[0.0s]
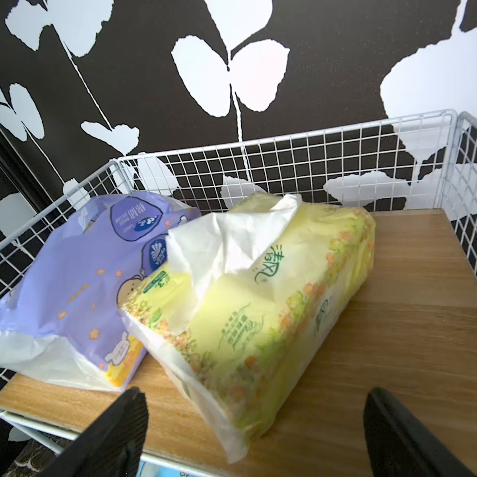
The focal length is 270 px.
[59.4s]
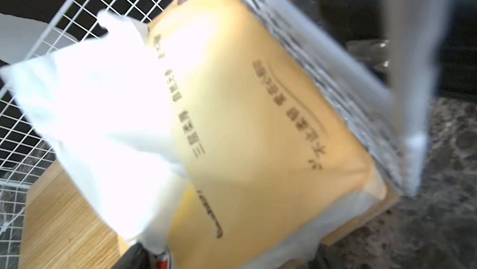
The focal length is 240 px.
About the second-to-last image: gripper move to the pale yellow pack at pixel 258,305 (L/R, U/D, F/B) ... 0.1 inches right, then 0.6 inches up, then 1.1 inches forward
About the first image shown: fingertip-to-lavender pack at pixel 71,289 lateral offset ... 3.7 inches left
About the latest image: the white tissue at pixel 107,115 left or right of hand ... Left
